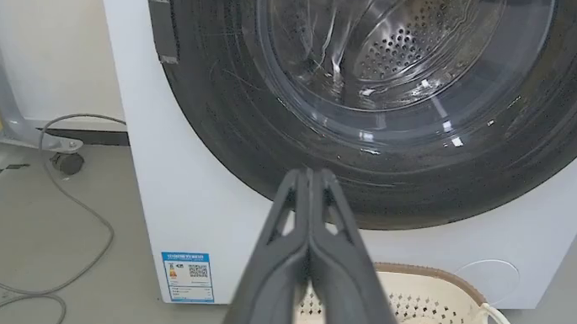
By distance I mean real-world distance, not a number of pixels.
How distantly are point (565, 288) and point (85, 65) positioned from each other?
1185 millimetres

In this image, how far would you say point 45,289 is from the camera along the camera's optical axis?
0.756m

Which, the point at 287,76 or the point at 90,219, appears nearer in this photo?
the point at 287,76

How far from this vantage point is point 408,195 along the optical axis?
50.9 centimetres

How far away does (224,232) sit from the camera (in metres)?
0.594

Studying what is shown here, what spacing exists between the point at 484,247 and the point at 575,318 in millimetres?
280

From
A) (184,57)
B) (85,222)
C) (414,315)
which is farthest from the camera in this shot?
(85,222)

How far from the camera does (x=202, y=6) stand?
404mm

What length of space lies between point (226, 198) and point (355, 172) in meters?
0.177

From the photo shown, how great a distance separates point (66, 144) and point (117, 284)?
49.5cm

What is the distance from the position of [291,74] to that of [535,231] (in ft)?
1.364

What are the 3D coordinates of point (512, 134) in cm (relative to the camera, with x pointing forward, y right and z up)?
(46.6, 26.3, 3.2)

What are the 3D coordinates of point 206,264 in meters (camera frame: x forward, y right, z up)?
(0.630, -0.121, -0.154)

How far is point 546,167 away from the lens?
0.468m

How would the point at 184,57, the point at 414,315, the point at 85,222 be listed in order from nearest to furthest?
the point at 184,57, the point at 414,315, the point at 85,222

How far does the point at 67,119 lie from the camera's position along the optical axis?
1147 millimetres

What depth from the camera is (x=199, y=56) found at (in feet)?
1.397

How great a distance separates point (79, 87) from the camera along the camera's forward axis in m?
1.099

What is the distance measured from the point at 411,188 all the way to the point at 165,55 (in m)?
0.320

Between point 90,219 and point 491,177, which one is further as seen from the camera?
point 90,219

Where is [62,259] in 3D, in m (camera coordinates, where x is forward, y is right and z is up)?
(0.815, -0.429, -0.187)

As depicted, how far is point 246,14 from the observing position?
43.8cm

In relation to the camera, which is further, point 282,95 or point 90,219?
point 90,219
